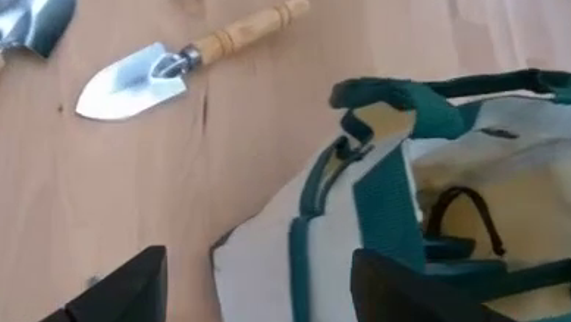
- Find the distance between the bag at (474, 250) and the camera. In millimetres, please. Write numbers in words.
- Three hundred twenty-two millimetres.
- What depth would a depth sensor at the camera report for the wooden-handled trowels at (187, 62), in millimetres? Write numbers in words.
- Three hundred one millimetres.
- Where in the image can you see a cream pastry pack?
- Not in frame.
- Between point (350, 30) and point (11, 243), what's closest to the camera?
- Point (11, 243).
